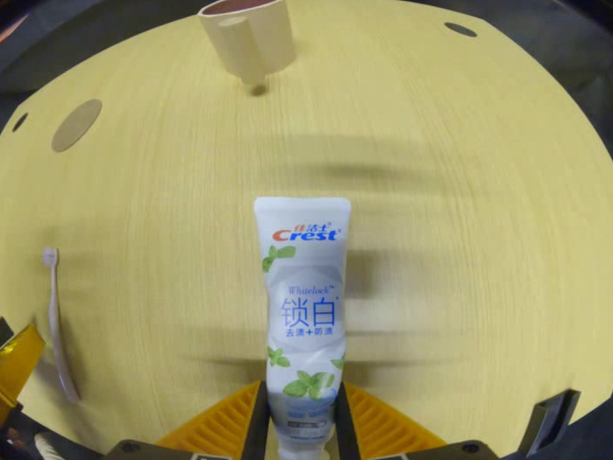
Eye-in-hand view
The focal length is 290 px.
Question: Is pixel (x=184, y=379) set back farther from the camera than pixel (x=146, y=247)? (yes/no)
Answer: No.

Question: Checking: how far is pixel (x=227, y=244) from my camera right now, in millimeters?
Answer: Around 176 mm.

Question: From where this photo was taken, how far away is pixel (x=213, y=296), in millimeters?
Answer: Around 166 mm.

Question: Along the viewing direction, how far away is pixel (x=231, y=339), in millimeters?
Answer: Around 156 mm.

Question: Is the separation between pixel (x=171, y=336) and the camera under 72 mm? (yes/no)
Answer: No.

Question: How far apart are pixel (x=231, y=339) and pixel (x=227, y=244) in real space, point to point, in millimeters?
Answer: Around 67 mm.

